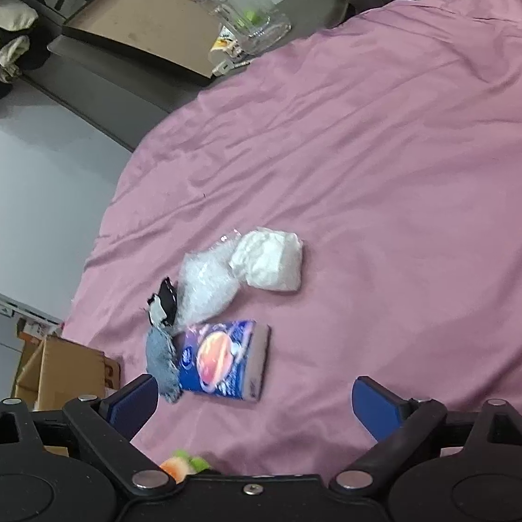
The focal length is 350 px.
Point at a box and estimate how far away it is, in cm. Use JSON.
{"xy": [223, 357], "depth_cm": 22.7}
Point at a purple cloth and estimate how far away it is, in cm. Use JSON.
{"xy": [436, 142], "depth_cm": 20.2}
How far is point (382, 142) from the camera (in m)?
0.234
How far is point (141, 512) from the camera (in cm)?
4.8
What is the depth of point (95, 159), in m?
1.476
